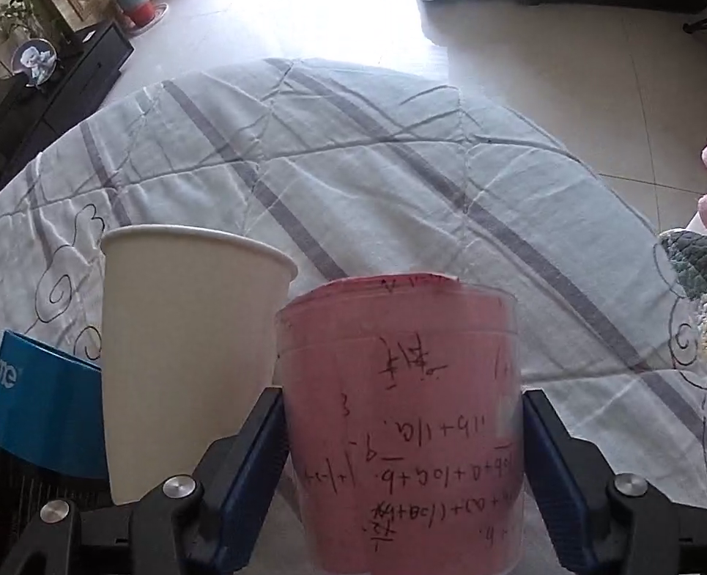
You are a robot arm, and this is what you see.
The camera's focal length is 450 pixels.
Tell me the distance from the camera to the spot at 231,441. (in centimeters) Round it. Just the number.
10
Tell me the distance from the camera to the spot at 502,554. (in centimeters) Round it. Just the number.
9
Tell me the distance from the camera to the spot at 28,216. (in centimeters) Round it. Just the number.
26
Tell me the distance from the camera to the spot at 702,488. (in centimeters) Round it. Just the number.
12
